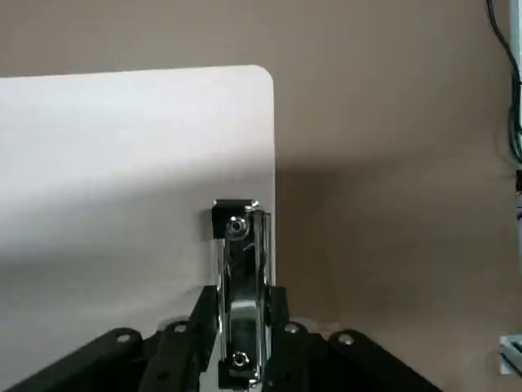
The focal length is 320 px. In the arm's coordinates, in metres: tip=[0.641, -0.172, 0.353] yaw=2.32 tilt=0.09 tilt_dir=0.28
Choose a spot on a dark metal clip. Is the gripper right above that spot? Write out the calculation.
Dark metal clip: pixel (238, 282)
Going straight down, the gripper lands at: (245, 303)
Error right in the image ≈ -0.003 m
Error up in the image ≈ 0.013 m
Image right, in the arm's axes = (cos(yaw), sin(yaw)) = (cos(2.32), sin(2.32)) = (-0.681, 0.732)
Image up, in the arm's axes = (-sin(yaw), cos(yaw)) = (-0.732, -0.681)
Move = error right * image right + error up * image up = -0.003 * (-0.681, 0.732) + 0.013 * (-0.732, -0.681) = (-0.007, -0.011) m
Goal = tip + move = (0.641, -0.172) + (-0.007, -0.011) = (0.634, -0.183) m
Length of the move = sqrt((-0.007)^2 + (-0.011)^2) = 0.013 m
Lined up (within 0.02 m)? 0.013 < 0.02, so yes
